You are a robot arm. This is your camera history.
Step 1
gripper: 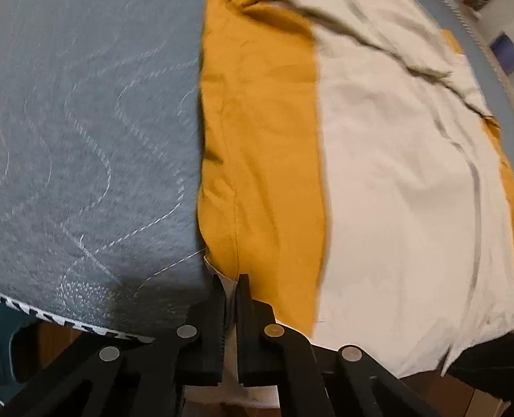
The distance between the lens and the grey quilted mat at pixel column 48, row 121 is 14.1 cm.
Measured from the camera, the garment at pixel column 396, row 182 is 19.2 cm away.
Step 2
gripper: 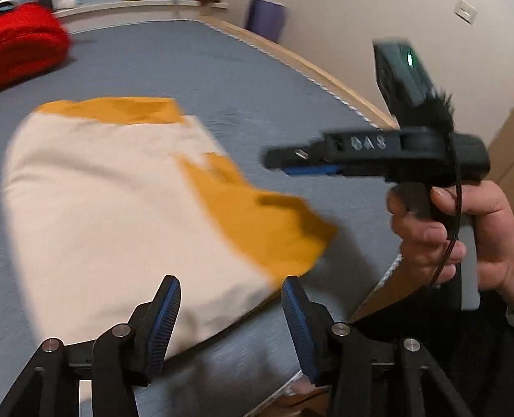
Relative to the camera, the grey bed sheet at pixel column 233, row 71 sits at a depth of 72.6 cm.
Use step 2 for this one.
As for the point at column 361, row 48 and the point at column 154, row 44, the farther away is the point at column 361, row 48.
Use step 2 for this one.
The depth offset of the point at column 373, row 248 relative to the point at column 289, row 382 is 17.7 cm.
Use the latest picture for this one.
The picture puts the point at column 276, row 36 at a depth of 126.3 cm.
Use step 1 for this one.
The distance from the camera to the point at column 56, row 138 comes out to 14.0 cm.
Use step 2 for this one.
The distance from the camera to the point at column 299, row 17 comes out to 110.1 cm.
